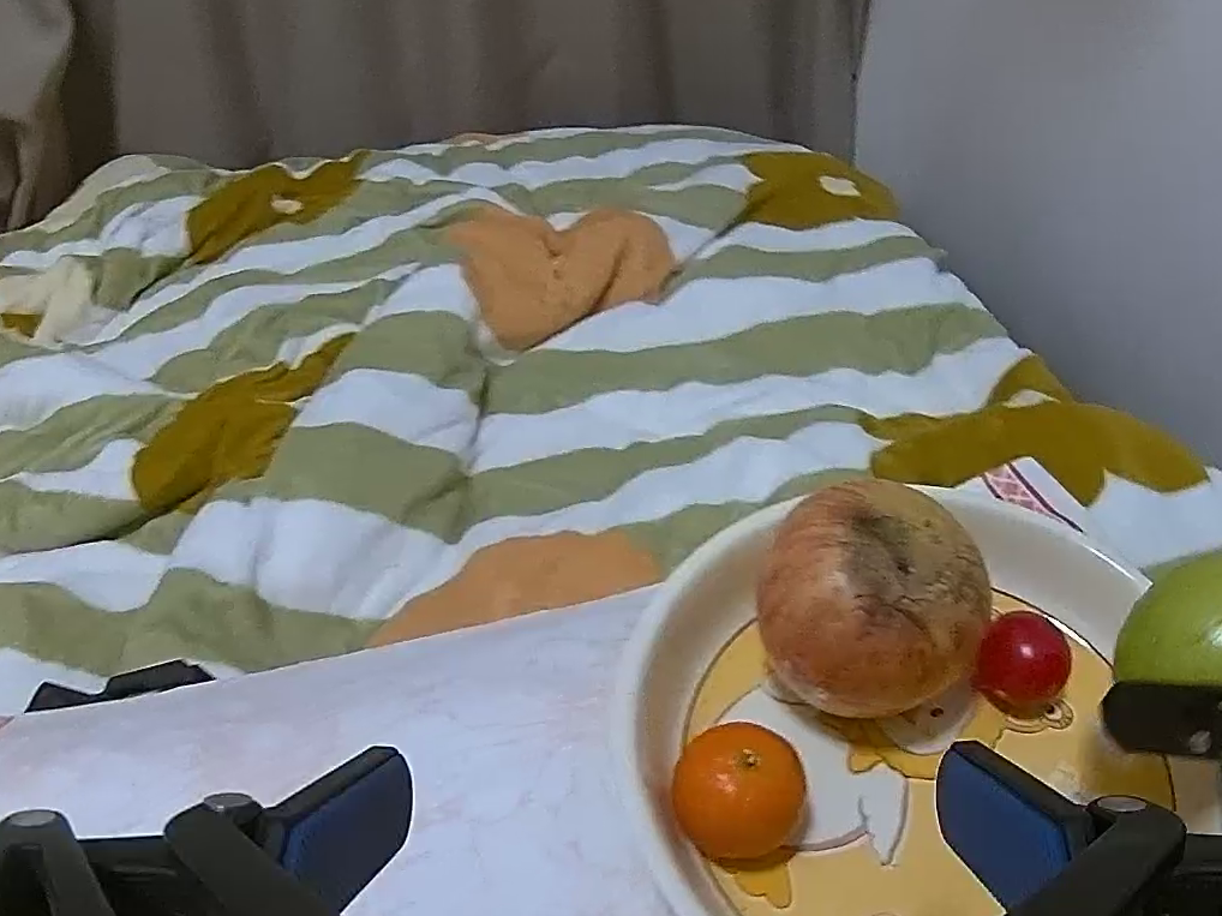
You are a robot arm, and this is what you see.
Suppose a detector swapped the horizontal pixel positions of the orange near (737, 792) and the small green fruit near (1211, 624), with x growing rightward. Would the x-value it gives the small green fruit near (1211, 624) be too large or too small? too small
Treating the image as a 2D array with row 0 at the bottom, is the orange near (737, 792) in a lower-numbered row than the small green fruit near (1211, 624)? yes
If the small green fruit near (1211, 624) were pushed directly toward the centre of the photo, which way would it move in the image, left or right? left
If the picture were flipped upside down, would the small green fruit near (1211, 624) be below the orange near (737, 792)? yes
